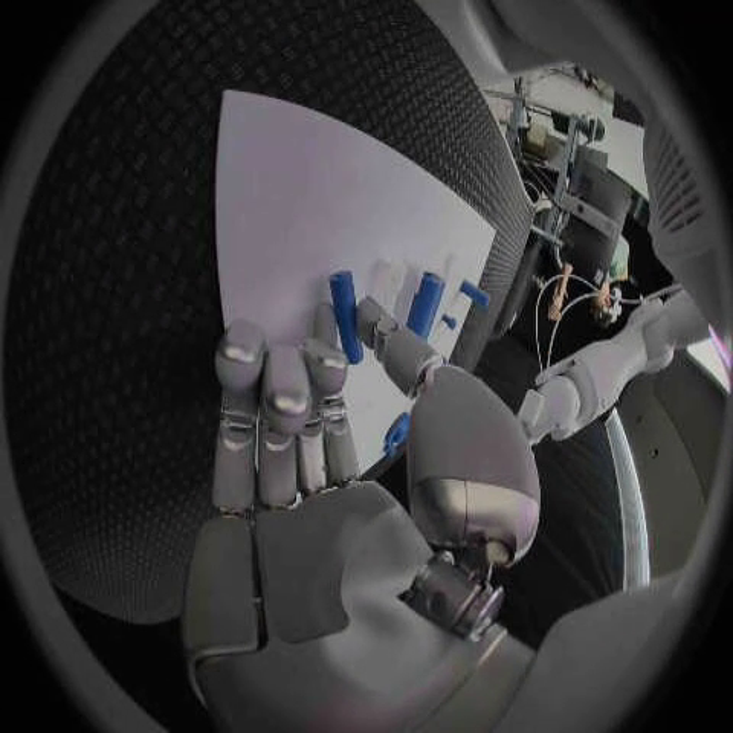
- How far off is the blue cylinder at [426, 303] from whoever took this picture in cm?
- 17.5 centimeters
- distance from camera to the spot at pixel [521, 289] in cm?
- 111.5 centimeters
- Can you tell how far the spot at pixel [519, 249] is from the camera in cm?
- 47.9 centimeters
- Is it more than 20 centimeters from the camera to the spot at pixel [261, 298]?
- nope
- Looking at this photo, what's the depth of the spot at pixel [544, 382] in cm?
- 29.0 centimeters
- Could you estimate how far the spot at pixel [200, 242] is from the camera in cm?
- 7.3 centimeters
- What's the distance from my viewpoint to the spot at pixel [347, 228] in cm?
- 11.9 centimeters
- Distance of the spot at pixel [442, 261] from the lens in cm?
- 21.0 centimeters
